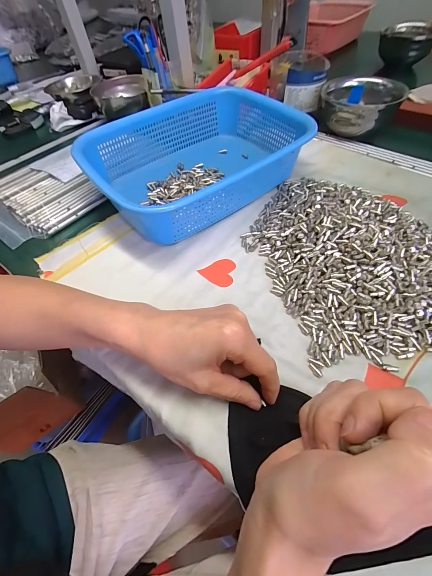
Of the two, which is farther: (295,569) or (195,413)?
(195,413)

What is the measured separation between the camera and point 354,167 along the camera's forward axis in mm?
395

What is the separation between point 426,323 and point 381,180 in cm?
23.4

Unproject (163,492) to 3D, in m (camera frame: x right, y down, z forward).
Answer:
(-0.072, 0.282, 0.376)

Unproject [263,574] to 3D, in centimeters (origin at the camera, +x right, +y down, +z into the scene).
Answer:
(2.0, 12.1, 11.5)

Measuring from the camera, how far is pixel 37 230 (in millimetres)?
362

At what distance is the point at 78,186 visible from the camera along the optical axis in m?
0.402

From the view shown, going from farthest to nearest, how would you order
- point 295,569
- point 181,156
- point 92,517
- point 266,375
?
point 181,156 → point 92,517 → point 266,375 → point 295,569

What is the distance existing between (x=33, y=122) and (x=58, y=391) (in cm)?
60.1

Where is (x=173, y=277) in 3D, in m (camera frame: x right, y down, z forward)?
(-0.047, -0.012, 0.301)

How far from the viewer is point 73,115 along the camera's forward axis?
0.562 m

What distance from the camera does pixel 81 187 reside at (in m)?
0.400

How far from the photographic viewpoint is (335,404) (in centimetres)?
14.0

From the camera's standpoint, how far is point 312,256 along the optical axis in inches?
11.41

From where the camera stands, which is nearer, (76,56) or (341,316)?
(341,316)

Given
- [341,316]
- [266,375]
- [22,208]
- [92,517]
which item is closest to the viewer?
[266,375]

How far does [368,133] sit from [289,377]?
1.428 feet

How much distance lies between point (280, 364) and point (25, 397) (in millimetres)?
609

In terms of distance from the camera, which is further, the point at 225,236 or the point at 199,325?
the point at 225,236

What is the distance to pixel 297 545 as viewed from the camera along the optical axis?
11.1 centimetres

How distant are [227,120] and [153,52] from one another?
6.11 inches

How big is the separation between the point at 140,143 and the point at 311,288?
1.082ft

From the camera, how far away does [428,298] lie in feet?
0.821
